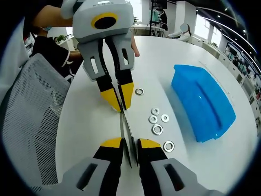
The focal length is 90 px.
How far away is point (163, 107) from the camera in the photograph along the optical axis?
6.17 inches

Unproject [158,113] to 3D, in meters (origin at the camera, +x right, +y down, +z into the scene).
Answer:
(0.049, 0.025, 0.149)

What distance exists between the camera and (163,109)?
15.4cm

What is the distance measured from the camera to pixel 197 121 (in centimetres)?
11.2

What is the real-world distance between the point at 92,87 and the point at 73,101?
5.8 centimetres

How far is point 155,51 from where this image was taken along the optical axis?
1.073ft

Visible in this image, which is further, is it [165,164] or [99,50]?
[99,50]

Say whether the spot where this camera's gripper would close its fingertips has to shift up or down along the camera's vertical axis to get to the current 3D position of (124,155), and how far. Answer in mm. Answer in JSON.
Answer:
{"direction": "down", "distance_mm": 20}

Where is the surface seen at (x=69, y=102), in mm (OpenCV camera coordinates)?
(-148, 7, 165)

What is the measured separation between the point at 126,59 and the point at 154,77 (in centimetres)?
11.4

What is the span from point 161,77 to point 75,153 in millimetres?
256

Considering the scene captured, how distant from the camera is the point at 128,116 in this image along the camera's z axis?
0.482 ft

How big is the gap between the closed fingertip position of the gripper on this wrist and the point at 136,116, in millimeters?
39

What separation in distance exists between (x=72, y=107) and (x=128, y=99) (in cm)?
12.7

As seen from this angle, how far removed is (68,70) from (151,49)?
2.052 ft

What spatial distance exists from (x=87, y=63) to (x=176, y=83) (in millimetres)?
177

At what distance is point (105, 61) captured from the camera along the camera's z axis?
0.897 ft

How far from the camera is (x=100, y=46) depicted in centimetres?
10.2

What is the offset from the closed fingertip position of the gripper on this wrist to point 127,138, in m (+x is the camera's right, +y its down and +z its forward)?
(-0.010, -0.002, -0.002)

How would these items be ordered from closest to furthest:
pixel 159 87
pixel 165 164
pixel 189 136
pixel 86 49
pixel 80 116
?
pixel 165 164 → pixel 86 49 → pixel 189 136 → pixel 80 116 → pixel 159 87

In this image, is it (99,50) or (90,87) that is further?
(90,87)

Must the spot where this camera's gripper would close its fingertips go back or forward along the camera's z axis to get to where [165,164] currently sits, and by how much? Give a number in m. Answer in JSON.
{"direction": "back", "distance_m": 0.077}

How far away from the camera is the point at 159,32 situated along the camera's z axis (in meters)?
1.741

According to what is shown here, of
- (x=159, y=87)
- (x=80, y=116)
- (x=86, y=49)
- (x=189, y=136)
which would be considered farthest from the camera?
(x=159, y=87)

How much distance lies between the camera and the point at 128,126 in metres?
0.135

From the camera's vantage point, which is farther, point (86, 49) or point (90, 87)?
point (90, 87)

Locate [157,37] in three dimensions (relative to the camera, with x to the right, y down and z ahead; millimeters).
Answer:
(221, -517, 557)
